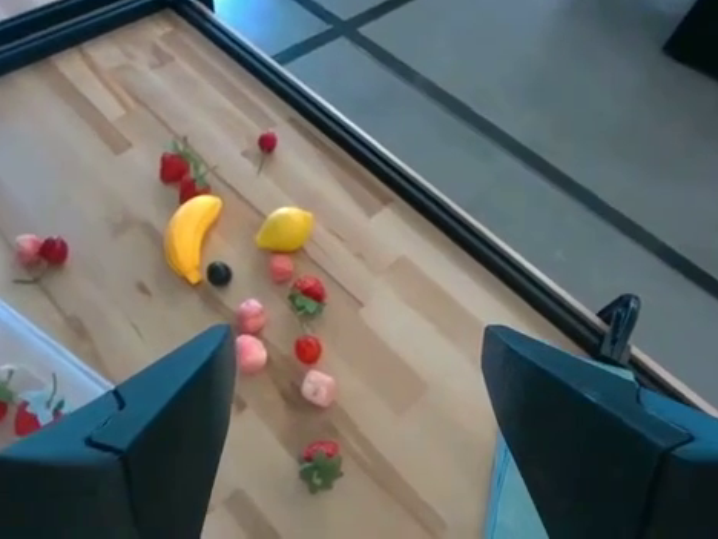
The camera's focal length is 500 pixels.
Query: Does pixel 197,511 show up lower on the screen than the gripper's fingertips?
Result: yes
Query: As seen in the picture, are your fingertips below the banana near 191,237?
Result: yes
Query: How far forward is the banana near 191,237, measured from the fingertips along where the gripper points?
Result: 363 millimetres
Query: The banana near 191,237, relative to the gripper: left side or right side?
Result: left
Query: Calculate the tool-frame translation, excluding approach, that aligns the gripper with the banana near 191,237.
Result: 141 millimetres to the left / 93 millimetres down
